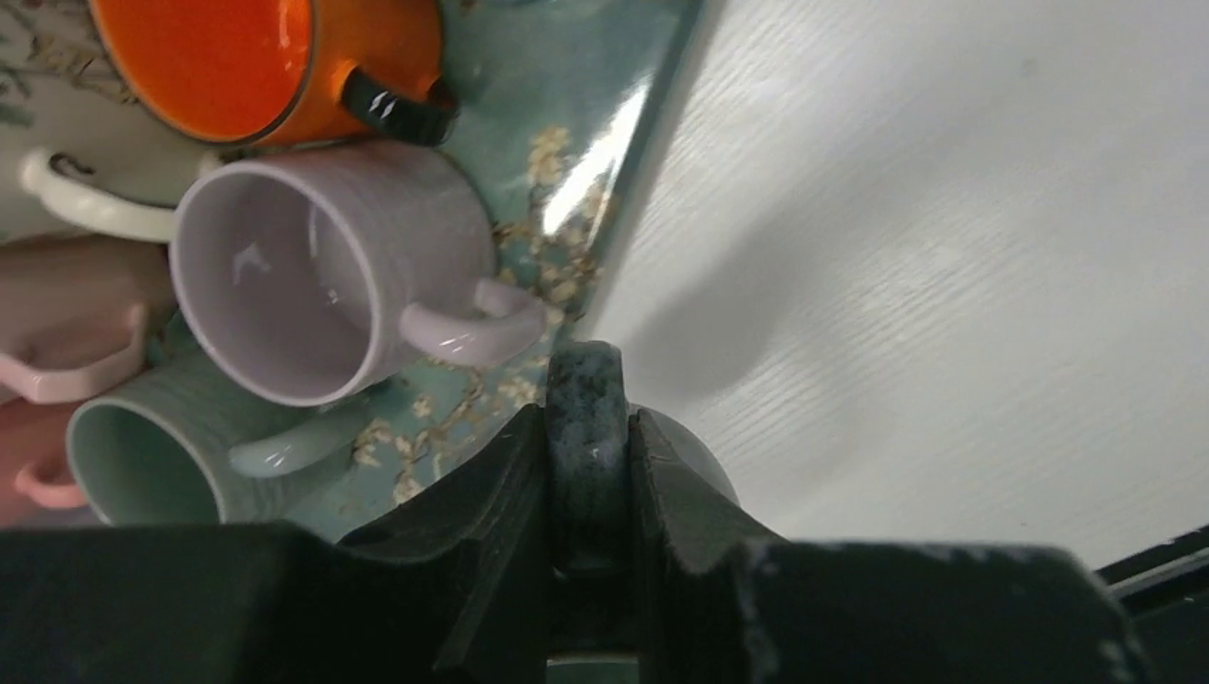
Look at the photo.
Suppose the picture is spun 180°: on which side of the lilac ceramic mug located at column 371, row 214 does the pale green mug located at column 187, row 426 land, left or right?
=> Right.
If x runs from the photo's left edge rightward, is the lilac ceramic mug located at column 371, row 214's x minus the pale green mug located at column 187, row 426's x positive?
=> Yes.
